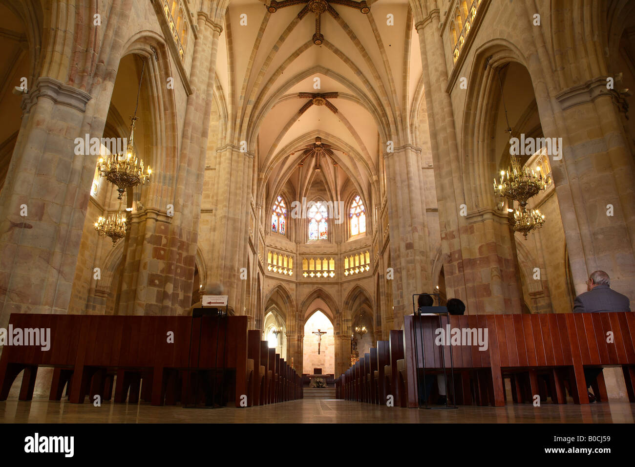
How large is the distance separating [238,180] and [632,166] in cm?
1472

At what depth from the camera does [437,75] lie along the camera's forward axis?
1169 cm

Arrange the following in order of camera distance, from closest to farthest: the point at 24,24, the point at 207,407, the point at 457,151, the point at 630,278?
the point at 207,407 → the point at 630,278 → the point at 24,24 → the point at 457,151

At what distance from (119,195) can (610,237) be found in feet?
28.8

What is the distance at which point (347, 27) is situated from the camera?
18797 millimetres

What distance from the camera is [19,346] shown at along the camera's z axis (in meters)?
4.87

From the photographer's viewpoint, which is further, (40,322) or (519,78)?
(519,78)

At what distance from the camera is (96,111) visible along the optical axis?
259 inches

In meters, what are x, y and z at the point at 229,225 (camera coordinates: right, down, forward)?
(-3.64, -0.31, 17.56)

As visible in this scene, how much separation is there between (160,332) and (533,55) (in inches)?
293

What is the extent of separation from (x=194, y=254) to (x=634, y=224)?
28.0 ft

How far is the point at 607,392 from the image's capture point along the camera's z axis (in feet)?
18.3

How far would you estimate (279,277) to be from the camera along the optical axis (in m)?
29.5

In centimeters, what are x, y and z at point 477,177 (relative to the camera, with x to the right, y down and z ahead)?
(390, -136, 1029)

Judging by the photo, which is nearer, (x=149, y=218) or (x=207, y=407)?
(x=207, y=407)

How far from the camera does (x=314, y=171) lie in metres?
31.8

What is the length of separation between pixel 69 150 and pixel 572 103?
7650 mm

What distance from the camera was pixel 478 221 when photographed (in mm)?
9867

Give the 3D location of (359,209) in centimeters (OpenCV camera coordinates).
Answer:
(320, -179, 3203)

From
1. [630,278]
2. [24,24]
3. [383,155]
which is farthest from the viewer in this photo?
[383,155]

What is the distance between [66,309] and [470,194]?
8623 millimetres

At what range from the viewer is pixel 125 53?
325 inches
